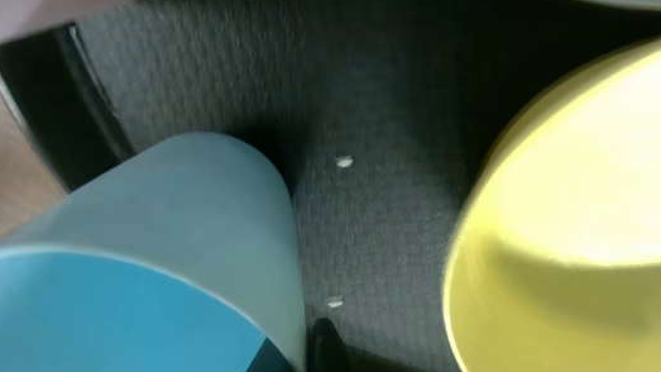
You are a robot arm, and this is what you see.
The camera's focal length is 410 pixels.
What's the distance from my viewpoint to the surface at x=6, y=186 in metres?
0.187 meters
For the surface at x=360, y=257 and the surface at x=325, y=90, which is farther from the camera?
the surface at x=360, y=257
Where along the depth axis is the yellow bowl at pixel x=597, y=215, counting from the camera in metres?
0.131 meters
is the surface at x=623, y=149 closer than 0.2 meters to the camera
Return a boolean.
true
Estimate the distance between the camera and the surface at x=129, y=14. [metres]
0.138 meters
